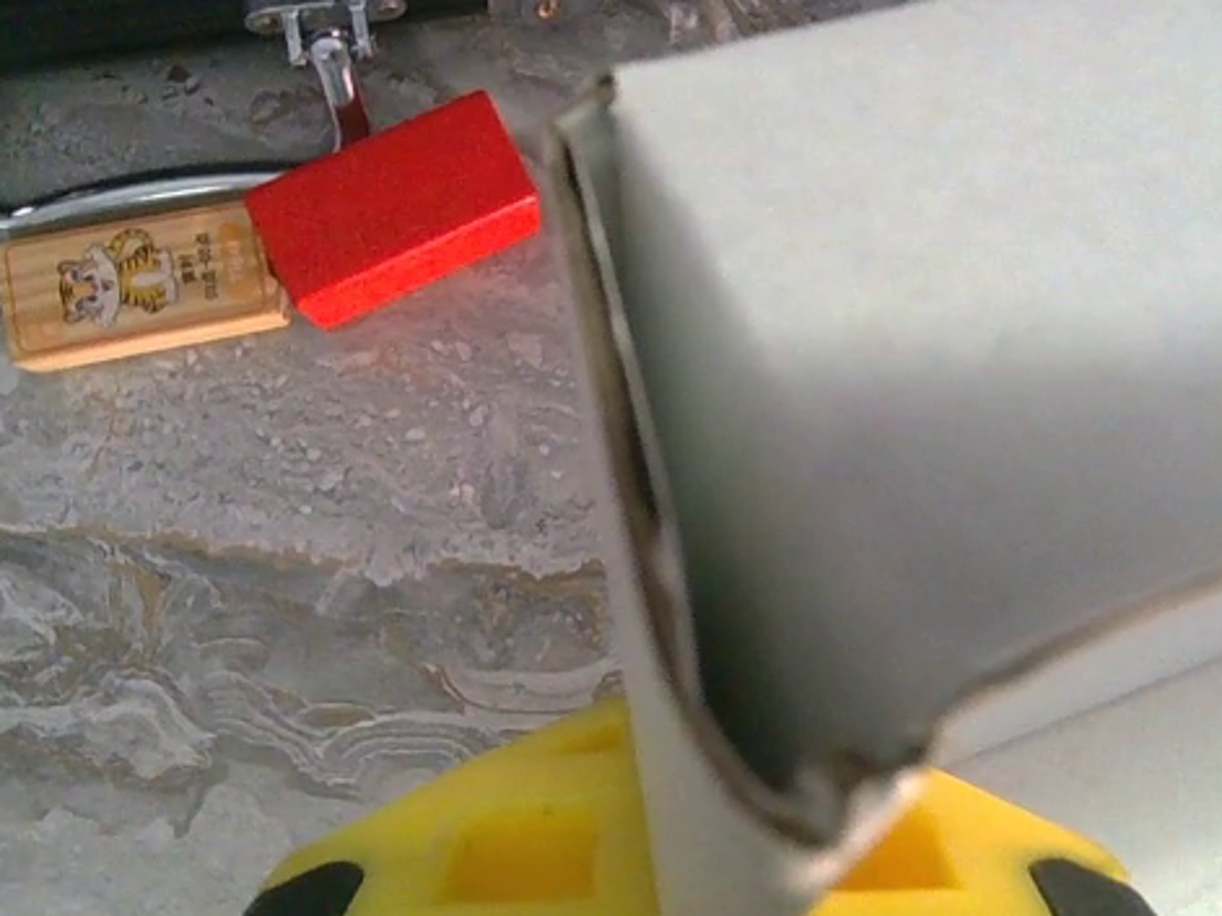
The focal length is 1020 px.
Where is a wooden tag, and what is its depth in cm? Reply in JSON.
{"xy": [159, 281], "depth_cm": 23.5}
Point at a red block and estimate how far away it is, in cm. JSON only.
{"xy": [424, 198], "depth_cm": 22.9}
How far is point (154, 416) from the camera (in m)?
0.24
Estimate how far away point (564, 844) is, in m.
0.07
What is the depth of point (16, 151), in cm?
24.8
